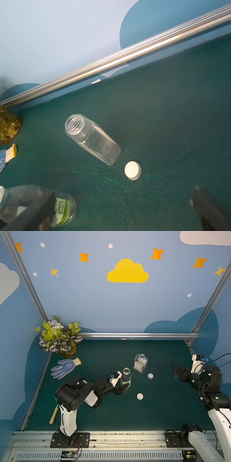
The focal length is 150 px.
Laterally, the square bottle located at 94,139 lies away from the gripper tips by 3 inches left.
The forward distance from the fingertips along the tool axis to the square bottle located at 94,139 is 8 inches.
